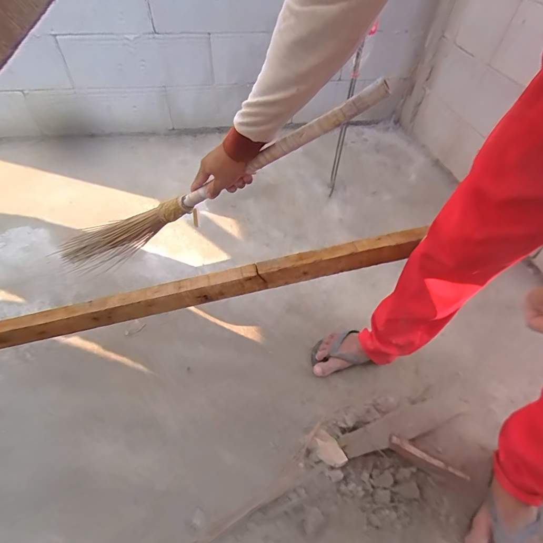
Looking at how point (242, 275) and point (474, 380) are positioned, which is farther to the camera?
point (474, 380)

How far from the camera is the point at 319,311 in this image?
1.021 metres

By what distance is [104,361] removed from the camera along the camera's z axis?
34.83 inches

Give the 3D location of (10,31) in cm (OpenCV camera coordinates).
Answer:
(-24.9, -22.9, 31.8)

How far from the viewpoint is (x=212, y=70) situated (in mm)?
1446

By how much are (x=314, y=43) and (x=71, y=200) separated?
1192 millimetres

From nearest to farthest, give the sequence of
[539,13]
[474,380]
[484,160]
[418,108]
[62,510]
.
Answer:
[484,160] → [62,510] → [474,380] → [539,13] → [418,108]

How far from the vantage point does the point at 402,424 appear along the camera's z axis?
0.780m

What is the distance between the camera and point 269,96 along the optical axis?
17.49 inches

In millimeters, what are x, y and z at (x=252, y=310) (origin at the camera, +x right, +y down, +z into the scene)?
(-57, 117, 996)

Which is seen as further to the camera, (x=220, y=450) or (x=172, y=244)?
(x=172, y=244)

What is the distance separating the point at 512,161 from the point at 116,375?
36.74 inches

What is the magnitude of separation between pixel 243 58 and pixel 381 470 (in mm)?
1572

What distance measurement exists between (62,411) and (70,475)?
14.7 cm

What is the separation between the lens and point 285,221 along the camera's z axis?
1.343 m

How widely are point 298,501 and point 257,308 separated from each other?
494mm

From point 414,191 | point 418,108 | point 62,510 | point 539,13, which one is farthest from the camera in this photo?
point 418,108

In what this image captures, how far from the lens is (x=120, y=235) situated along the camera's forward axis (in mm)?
788

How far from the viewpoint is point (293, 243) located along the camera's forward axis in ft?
3.829

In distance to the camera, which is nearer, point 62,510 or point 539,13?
point 62,510

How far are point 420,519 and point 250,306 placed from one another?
633 millimetres

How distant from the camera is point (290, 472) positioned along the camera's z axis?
72.0 cm

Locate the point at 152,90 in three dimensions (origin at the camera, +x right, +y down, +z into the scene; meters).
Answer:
(-0.526, -0.800, 1.474)
